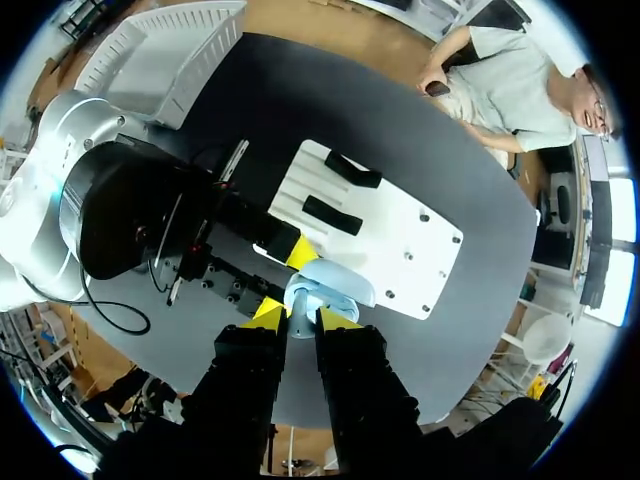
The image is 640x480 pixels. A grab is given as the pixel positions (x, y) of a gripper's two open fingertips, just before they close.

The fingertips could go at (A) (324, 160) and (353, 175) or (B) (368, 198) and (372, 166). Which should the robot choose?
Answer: B

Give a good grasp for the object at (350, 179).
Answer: [[342, 187], [355, 158]]

